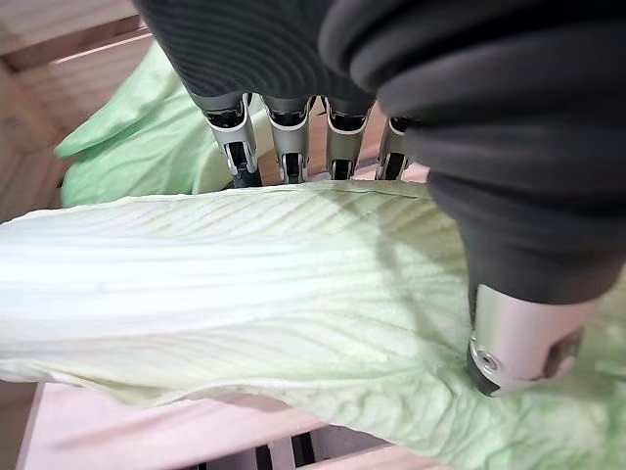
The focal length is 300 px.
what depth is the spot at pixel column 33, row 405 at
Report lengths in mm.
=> 152 mm
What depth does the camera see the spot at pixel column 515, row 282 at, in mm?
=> 62 mm
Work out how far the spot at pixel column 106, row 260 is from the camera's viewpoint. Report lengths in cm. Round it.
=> 12 cm
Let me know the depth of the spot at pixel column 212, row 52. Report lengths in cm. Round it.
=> 7 cm
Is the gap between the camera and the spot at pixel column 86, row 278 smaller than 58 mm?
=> No
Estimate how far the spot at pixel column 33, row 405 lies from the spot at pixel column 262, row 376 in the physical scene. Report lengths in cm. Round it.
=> 13 cm
